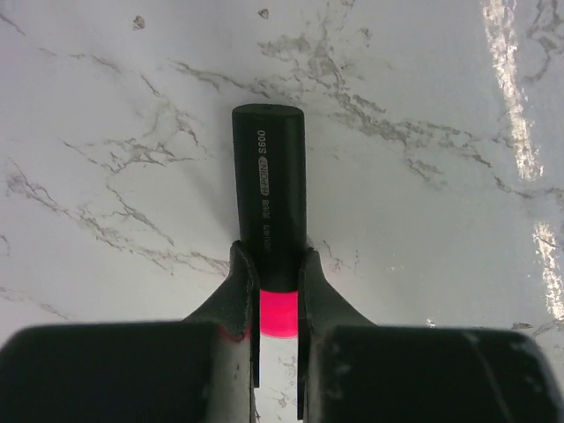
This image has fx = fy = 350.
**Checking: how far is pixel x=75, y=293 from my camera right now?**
about 7.3 inches

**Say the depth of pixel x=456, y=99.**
about 4.3 inches

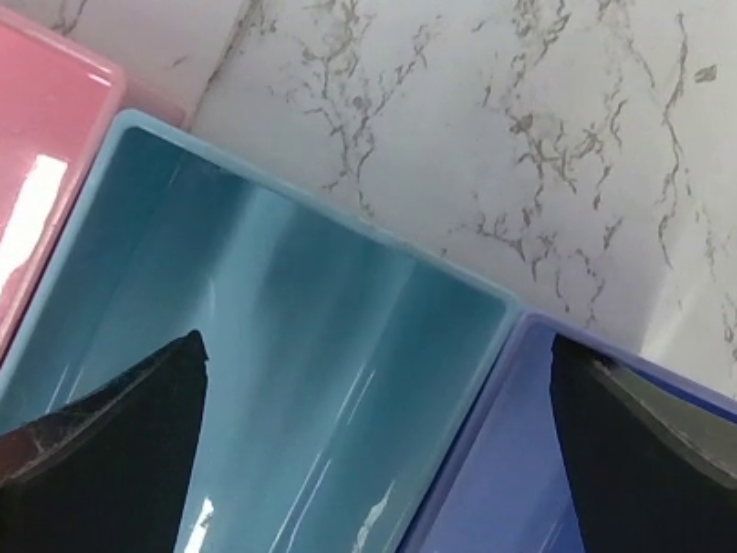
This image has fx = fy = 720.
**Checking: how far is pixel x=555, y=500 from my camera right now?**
about 8.1 inches

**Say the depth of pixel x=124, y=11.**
about 6.9 inches

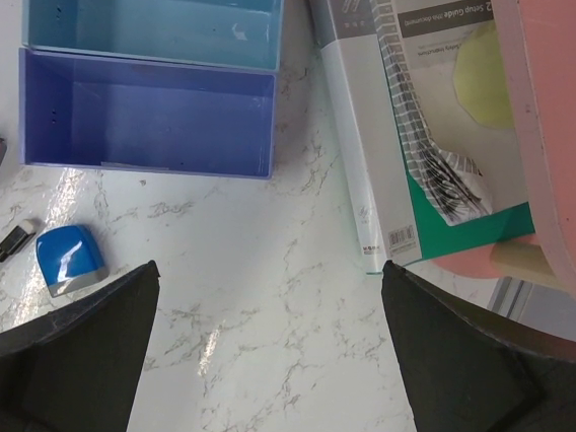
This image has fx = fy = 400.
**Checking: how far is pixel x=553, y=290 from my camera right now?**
about 16.1 inches

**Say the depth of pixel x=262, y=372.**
about 14.2 inches

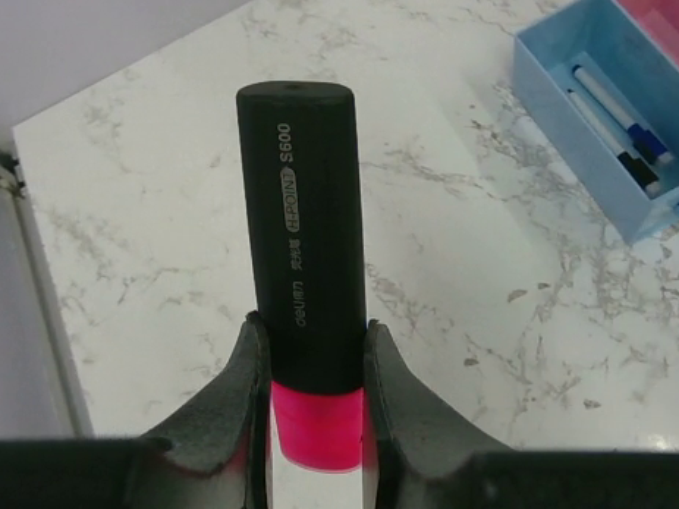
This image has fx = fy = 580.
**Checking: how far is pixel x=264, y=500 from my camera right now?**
about 4.1 inches

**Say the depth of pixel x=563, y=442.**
about 15.4 inches

